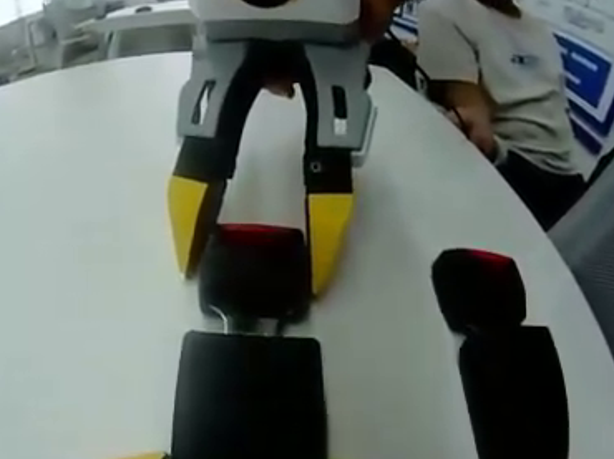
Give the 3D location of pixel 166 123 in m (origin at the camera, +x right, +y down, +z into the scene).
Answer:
(-0.130, -0.108, 0.313)

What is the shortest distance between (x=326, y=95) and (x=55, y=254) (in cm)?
17.8

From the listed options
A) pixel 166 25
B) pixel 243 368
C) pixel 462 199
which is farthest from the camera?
pixel 166 25

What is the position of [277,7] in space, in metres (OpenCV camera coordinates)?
(-0.008, -0.110, 0.147)

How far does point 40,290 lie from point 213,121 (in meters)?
0.132

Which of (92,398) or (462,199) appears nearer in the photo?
(92,398)

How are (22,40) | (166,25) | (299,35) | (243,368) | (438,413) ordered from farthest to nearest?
(22,40) > (166,25) > (299,35) > (438,413) > (243,368)

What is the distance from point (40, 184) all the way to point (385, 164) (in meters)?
0.290

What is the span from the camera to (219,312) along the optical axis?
15.0 centimetres

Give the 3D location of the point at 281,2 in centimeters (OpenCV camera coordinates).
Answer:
(-0.6, -11.1, 14.5)

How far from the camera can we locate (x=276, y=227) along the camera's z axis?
6.82 inches

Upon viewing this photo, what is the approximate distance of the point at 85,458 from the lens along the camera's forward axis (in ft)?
0.310

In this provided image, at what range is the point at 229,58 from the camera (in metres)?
0.173

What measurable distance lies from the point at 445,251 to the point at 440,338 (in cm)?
5.2

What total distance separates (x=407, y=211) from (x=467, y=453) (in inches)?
6.67

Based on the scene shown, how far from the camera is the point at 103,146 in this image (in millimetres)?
272

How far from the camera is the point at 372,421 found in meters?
0.132

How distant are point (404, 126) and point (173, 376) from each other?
1.180ft

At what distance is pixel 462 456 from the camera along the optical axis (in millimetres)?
124

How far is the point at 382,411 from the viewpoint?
0.136 metres

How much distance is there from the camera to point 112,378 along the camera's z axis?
124mm

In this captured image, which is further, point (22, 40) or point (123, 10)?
point (22, 40)

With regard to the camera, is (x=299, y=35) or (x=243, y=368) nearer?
(x=243, y=368)
